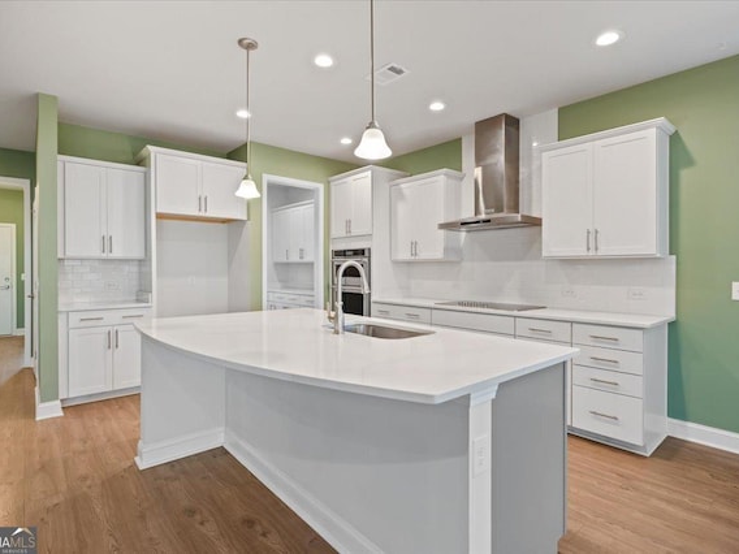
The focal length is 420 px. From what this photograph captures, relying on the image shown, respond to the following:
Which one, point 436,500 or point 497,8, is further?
point 497,8

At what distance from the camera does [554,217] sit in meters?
3.48

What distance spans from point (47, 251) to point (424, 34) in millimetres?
3453

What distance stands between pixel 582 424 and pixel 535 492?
1.67 meters

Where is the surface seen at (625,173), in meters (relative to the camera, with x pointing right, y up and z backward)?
(1.86, 0.75, -3.06)

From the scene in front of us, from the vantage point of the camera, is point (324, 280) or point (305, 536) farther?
point (324, 280)

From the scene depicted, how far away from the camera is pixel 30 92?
3469mm

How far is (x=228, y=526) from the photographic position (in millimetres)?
2047

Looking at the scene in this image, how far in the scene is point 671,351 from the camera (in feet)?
10.3

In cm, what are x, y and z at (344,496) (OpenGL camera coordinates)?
(-11, -98, -188)

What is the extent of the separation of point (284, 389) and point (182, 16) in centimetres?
221

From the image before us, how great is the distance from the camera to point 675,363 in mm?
3121

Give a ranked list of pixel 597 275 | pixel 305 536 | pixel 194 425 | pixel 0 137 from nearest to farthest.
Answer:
pixel 305 536
pixel 194 425
pixel 597 275
pixel 0 137

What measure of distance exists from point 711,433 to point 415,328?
2.37 metres

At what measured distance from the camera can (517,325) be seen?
334 cm

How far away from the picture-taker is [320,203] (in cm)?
538

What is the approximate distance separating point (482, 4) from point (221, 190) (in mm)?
3232

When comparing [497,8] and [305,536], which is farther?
[497,8]

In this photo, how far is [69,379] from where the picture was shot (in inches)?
147

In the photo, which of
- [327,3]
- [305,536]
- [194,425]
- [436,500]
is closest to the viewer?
[436,500]

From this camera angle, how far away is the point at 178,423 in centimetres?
277

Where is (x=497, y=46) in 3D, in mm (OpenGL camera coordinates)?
(837, 1508, -2755)

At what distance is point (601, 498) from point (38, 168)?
15.5 feet
